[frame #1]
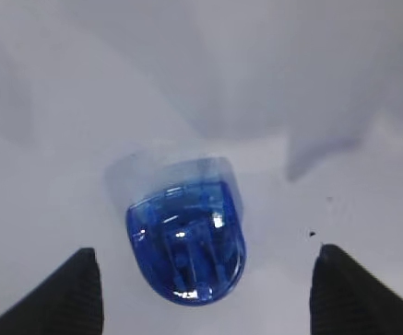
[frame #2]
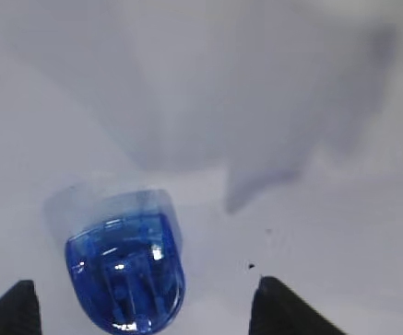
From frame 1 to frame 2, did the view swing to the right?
yes
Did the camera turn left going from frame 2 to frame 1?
yes
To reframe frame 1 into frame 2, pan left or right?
right
